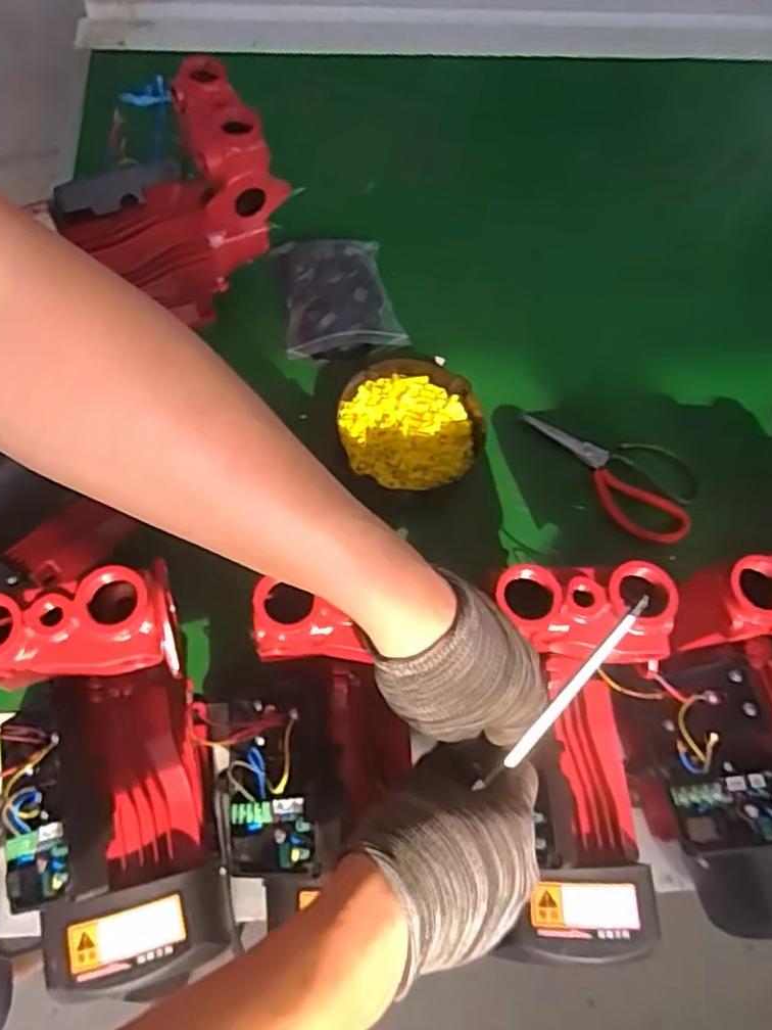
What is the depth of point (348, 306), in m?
0.702
